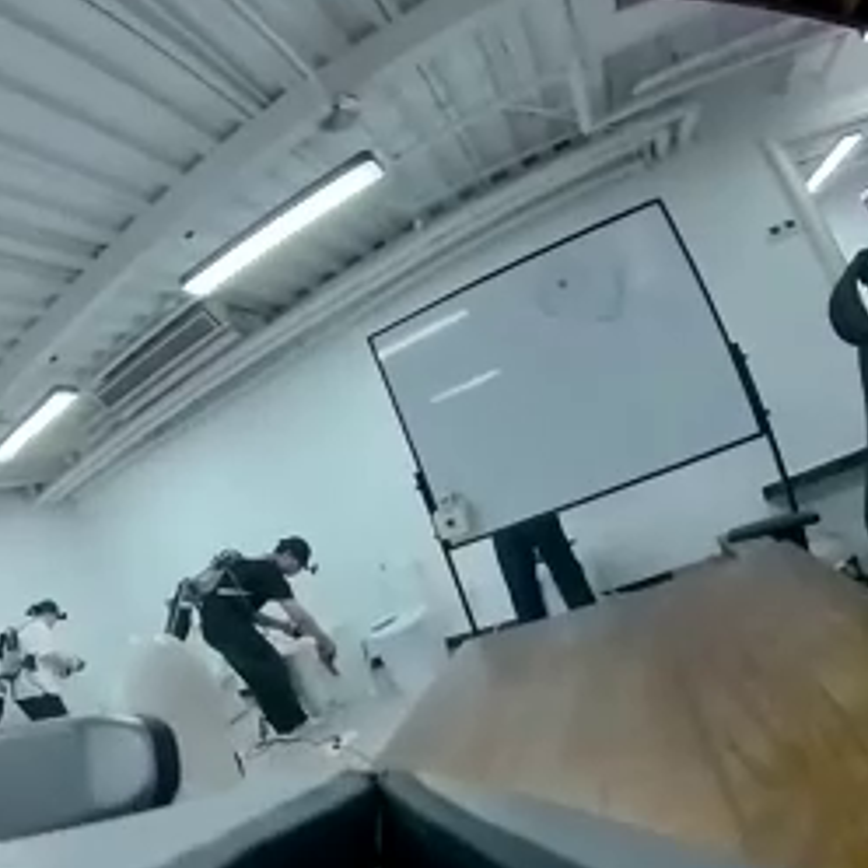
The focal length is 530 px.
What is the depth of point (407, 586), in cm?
366.2
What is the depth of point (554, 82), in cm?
228.8
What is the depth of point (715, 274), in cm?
275.2
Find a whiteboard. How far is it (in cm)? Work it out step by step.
Location: (589, 369)
Endpoints: (409, 442), (713, 315)
Size in pixels = √((713 − 409)² + (442 − 315)²) = 329 px
Physical size ≈ 118.3 cm
Depth = focal length × physical size ÷ size in pixels = 530 × 118.3 ÷ 329 = 190.6 cm
